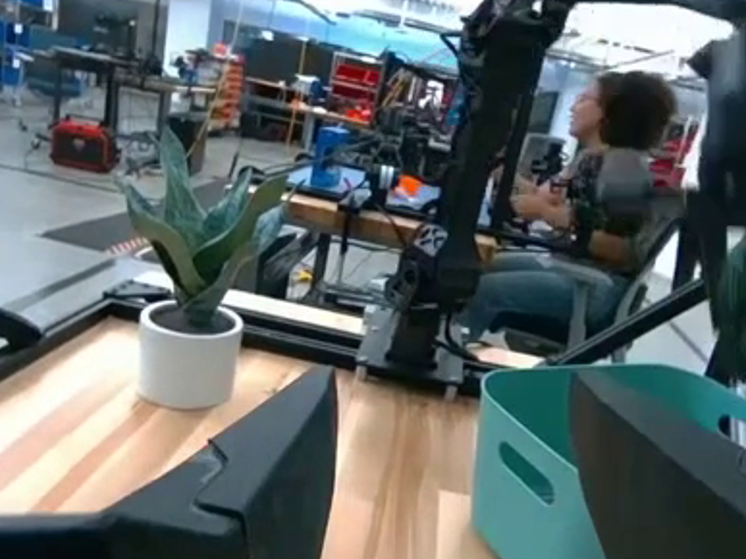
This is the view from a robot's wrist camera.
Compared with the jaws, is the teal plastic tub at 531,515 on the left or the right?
right
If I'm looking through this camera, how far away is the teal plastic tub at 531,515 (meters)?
0.434
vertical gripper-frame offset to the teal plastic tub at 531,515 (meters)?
0.239 down
